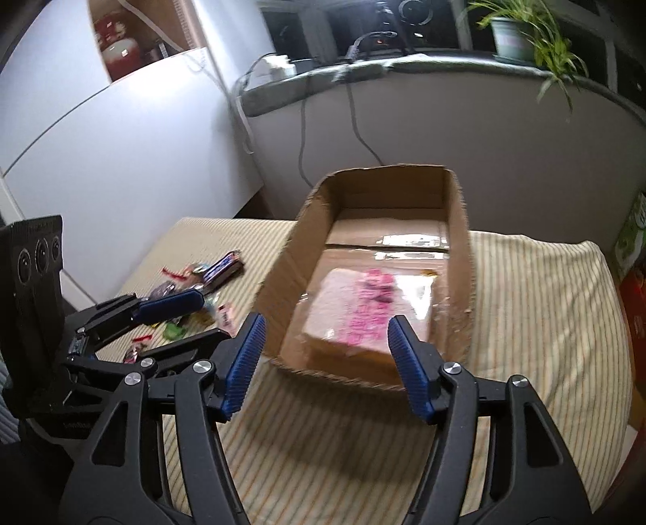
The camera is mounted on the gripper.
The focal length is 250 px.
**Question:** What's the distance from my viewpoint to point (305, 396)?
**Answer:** 19.7 cm.

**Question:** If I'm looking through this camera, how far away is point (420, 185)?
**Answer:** 30.0 cm.

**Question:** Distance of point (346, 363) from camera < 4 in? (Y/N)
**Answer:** N.

